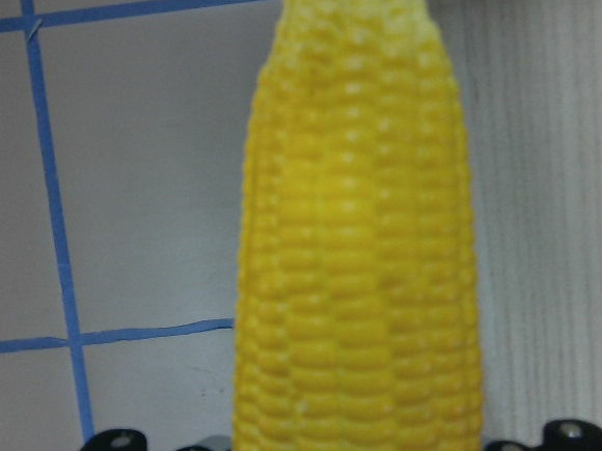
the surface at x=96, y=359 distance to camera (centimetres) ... 37.7
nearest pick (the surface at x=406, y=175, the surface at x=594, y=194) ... surface at x=406, y=175
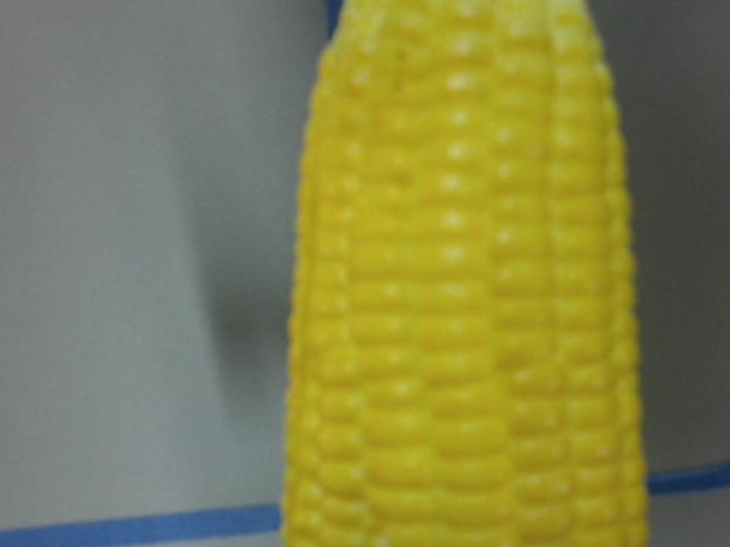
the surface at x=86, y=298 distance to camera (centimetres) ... 22.4
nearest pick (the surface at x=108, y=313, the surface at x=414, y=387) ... surface at x=414, y=387
